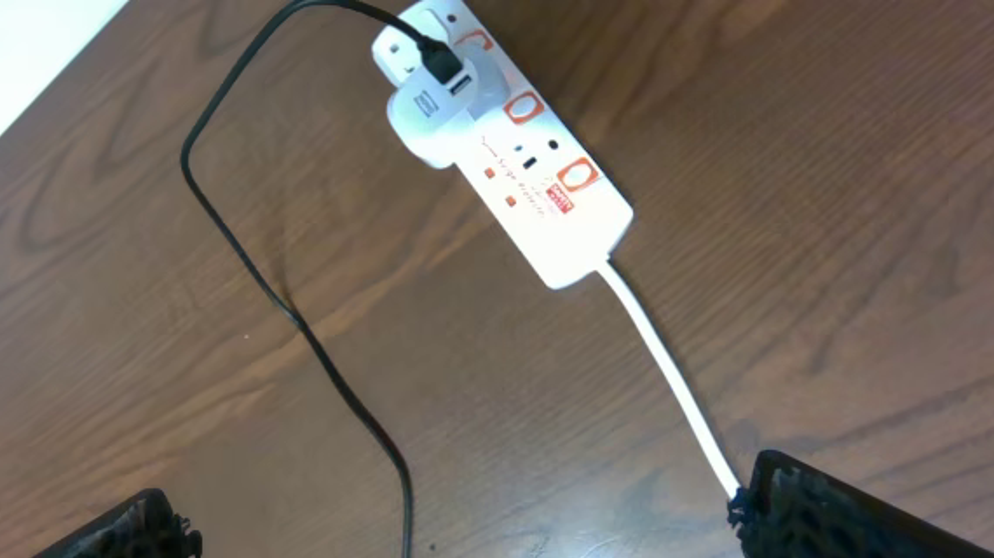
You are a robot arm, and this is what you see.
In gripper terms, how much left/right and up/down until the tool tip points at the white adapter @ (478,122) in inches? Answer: 0.8 in to the right and 1.4 in up
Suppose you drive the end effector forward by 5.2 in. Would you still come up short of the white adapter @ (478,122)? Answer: yep
